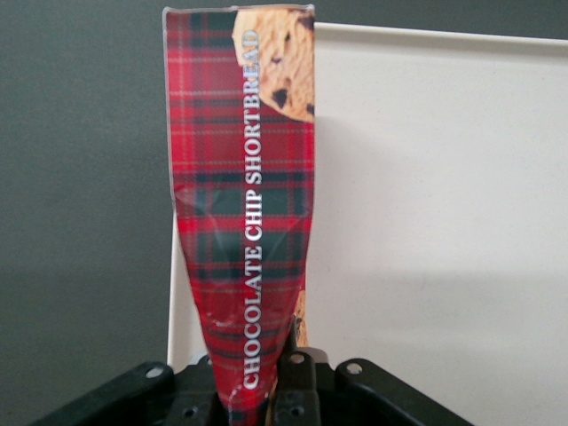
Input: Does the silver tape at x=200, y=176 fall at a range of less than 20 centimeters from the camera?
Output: Not in this picture.
